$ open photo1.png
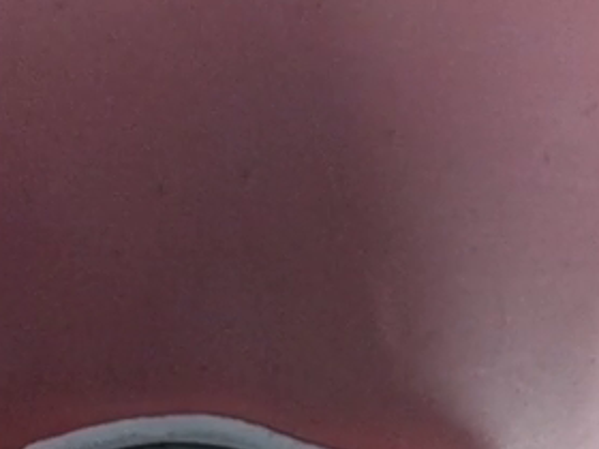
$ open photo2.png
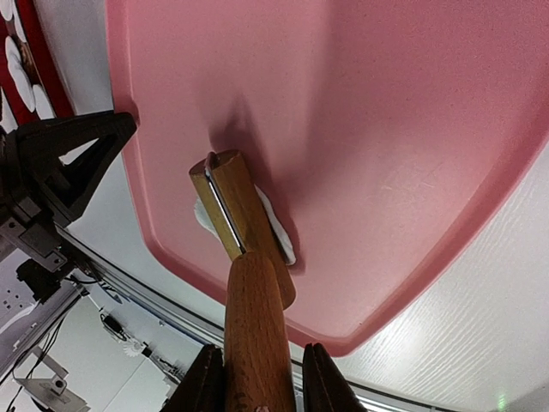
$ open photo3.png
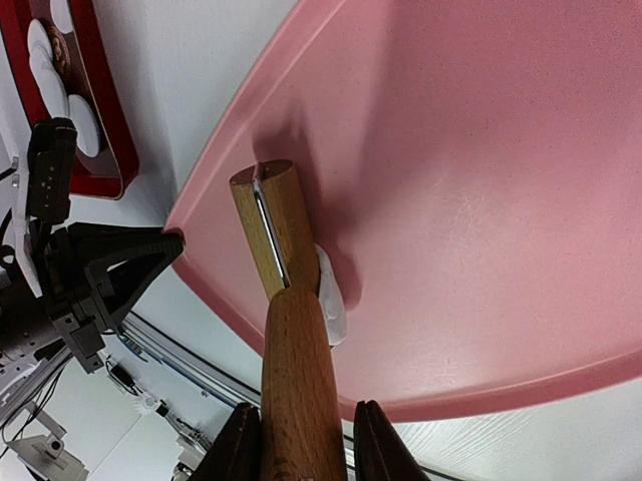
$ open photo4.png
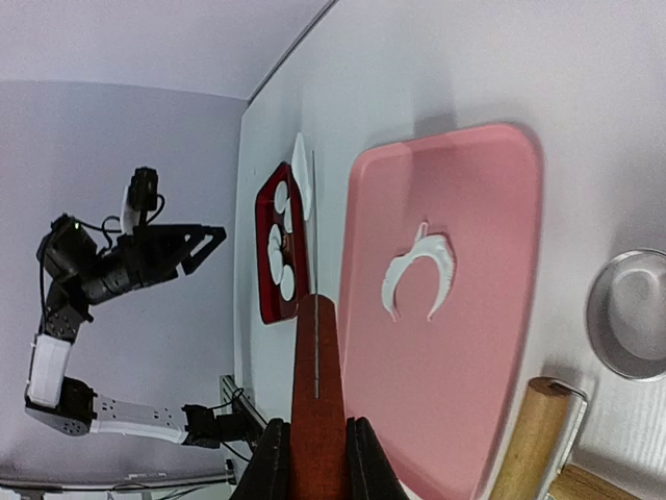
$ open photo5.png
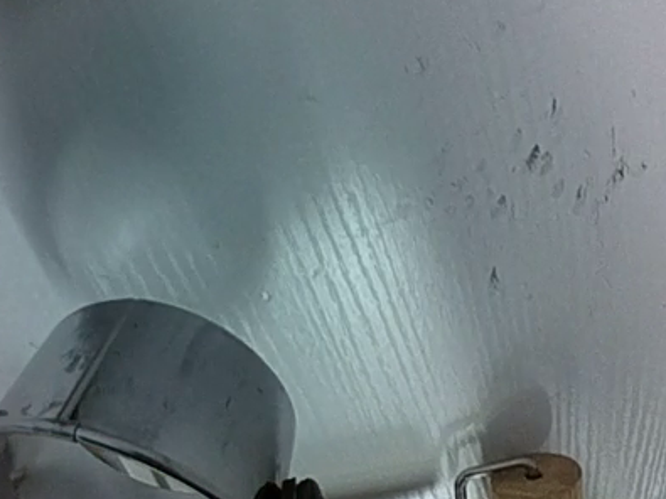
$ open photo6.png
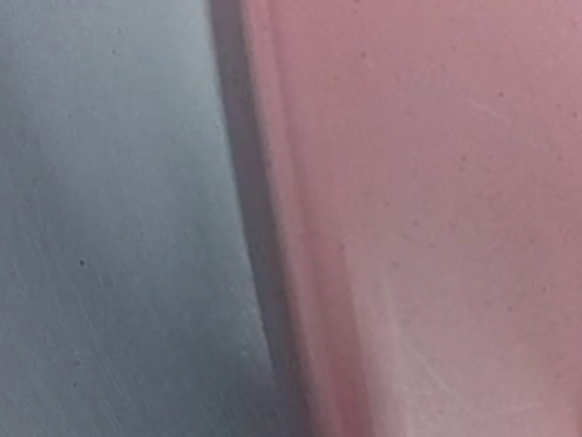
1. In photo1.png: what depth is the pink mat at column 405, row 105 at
6.0 cm
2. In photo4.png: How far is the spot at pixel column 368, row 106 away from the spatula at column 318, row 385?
34.4 cm
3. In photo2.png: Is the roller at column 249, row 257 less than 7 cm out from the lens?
no
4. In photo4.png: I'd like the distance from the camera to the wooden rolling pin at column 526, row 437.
16.6 cm
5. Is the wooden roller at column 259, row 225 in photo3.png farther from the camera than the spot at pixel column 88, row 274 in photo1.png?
yes
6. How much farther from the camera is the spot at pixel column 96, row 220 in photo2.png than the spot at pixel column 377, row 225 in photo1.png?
29.7 cm
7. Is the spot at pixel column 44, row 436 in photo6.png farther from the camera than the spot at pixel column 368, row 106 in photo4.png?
no
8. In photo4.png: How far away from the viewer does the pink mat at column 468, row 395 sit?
23.8 cm
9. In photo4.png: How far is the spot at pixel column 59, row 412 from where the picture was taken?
44.4 cm
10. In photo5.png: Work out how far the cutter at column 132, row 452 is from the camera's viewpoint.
7.3 cm
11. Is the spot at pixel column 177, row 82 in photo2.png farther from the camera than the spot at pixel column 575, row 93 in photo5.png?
yes
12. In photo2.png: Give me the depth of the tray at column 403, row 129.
11.0 cm
